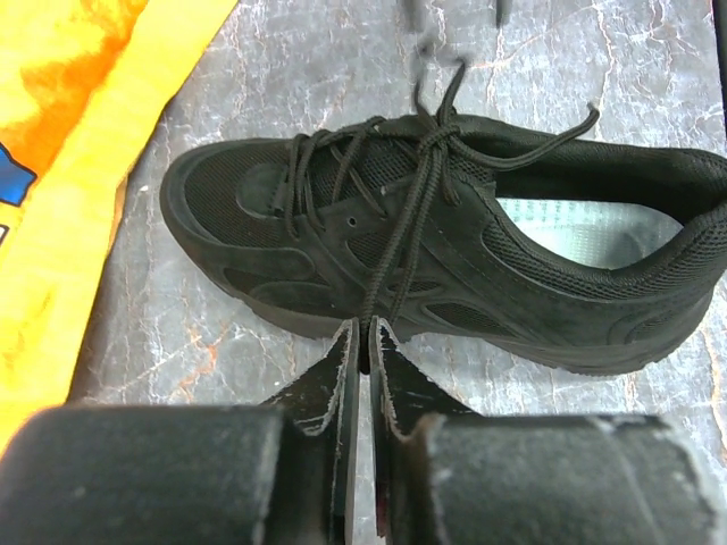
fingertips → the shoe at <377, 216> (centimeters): 5.4
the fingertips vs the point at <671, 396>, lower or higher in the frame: higher
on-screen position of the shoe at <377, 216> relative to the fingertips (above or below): above
